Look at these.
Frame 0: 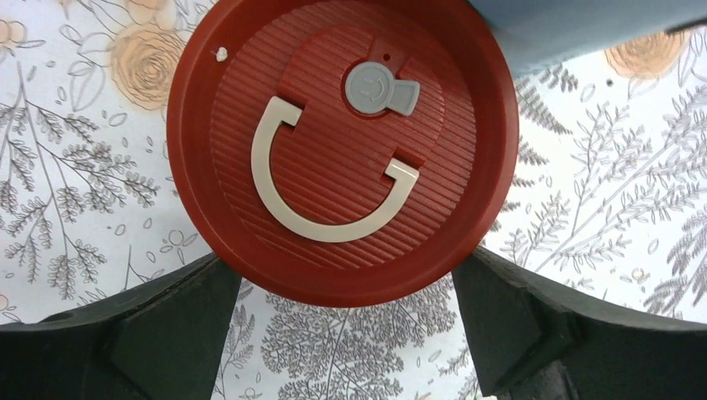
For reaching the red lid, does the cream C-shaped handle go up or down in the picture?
Up.
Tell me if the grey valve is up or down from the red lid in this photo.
Up.
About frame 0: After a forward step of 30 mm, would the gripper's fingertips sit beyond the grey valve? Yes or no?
Yes.
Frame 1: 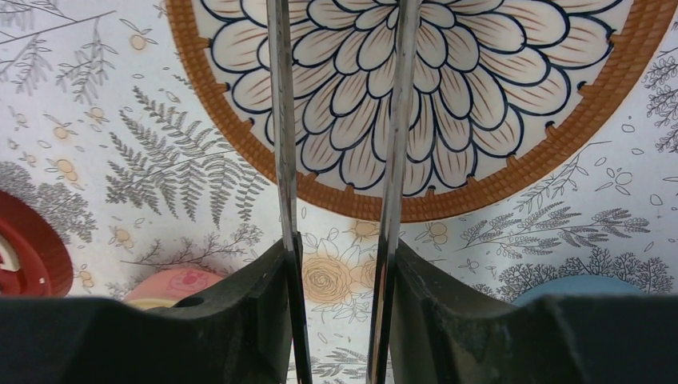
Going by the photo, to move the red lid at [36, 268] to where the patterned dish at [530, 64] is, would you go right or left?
Right.
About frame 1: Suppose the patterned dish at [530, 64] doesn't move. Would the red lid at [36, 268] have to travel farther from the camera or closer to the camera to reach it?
Closer.
